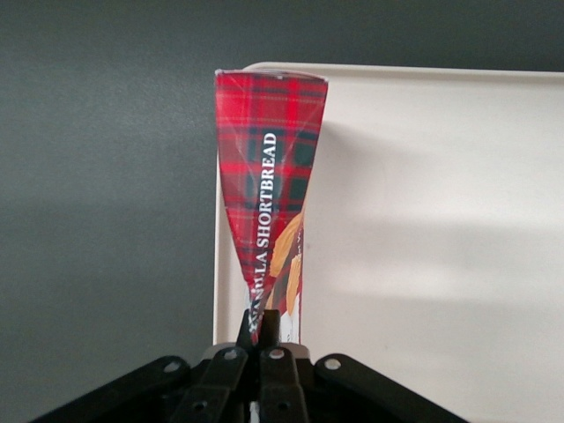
> From where this photo was taken, how far away is the box at pixel (269, 186)?
118 mm
> what depth is the spot at pixel (486, 118) at
237 mm
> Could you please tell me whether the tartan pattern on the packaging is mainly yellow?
No, it's mainly red.
> how much farther is the spot at pixel (541, 389) compared to the spot at pixel (316, 137)
138 mm
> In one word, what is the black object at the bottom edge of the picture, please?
Gripper
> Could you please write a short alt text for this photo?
A black gripper holds a red tartan shortbread package over the edge of a white tray on a dark surface.
